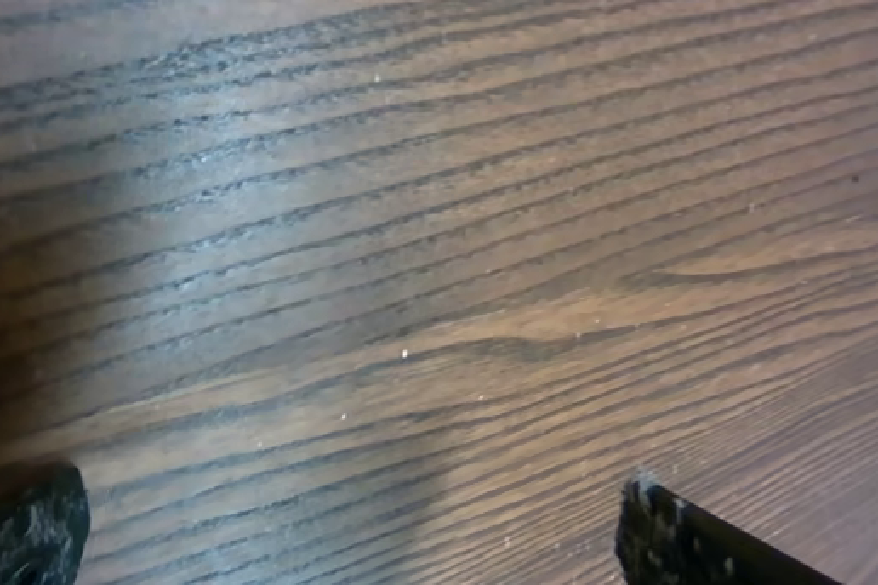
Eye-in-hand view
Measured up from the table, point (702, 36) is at 0.00m.
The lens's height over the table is 0.10m.
